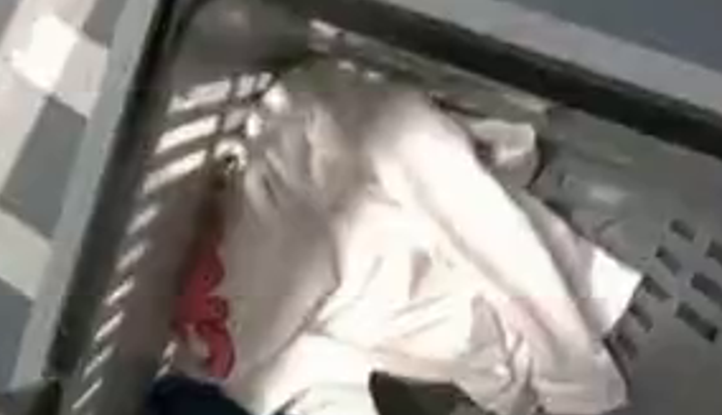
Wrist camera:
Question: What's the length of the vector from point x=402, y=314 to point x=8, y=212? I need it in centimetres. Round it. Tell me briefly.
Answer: The distance separating point x=402, y=314 and point x=8, y=212 is roughly 17 centimetres.

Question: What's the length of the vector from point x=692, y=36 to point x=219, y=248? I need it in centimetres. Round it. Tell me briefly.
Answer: The distance separating point x=692, y=36 and point x=219, y=248 is roughly 19 centimetres.

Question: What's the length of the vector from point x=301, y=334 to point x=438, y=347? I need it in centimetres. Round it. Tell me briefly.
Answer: The distance separating point x=301, y=334 and point x=438, y=347 is roughly 5 centimetres.

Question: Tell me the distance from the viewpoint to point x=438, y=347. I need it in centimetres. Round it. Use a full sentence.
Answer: From where the picture was taken, point x=438, y=347 is about 32 centimetres away.

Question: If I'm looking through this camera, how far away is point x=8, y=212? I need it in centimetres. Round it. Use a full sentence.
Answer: The distance from the camera to point x=8, y=212 comes out to 34 centimetres.

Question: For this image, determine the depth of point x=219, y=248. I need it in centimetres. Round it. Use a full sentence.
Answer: Seen from the camera, point x=219, y=248 lies at a depth of 32 centimetres.

